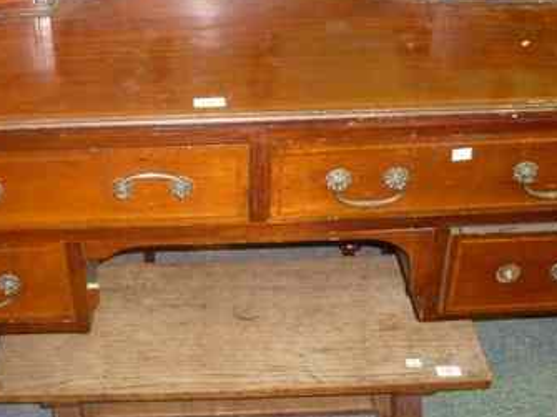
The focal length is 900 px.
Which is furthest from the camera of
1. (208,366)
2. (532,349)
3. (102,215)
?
(532,349)

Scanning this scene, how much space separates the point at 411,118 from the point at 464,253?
0.31 meters

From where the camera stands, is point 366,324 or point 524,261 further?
point 366,324

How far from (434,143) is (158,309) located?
0.78 meters

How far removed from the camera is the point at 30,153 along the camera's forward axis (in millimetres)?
1356

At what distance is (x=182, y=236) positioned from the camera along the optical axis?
149 cm

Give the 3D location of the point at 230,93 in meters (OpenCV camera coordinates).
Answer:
(-0.07, -0.18, 1.38)

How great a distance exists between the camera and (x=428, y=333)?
75.2 inches

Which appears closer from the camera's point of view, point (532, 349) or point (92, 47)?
point (92, 47)

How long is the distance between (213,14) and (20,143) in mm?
475

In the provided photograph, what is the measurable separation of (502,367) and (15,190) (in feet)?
4.47

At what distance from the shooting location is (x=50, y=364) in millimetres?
1805

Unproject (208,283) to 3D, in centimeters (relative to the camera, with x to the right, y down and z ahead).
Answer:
(-16, 17, 200)

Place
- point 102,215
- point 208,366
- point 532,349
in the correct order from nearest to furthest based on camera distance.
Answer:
point 102,215
point 208,366
point 532,349

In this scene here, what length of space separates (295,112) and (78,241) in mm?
431

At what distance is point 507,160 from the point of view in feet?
4.80

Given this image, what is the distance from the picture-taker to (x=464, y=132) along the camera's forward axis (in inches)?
56.1

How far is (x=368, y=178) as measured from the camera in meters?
1.46

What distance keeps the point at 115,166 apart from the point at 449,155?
0.53 meters

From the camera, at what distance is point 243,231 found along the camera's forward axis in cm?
150

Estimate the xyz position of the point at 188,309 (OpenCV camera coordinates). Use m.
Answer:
(-0.19, 0.22, 1.93)

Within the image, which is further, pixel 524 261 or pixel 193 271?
pixel 193 271

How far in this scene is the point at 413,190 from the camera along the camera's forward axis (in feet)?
4.86
